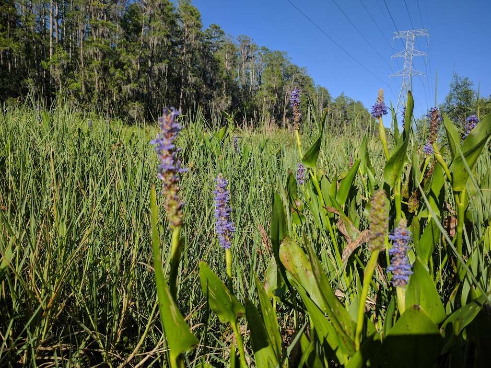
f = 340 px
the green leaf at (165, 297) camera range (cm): 29.2
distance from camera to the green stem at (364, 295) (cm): 35.0
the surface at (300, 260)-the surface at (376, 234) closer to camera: surface at (376, 234)
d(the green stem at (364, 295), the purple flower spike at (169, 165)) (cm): 23.3
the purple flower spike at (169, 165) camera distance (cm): 29.3
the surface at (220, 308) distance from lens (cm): 43.7
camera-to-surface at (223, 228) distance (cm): 48.8
